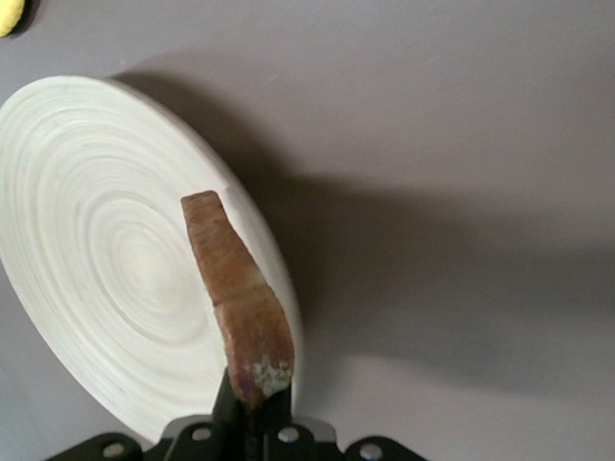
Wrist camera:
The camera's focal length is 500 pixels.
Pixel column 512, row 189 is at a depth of 0.229 m.
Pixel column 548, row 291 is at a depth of 0.240 m.
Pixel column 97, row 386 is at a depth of 0.439 m.
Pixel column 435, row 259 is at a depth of 0.262 m.
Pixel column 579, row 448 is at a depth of 0.264 m.
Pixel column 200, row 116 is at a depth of 0.304 m.
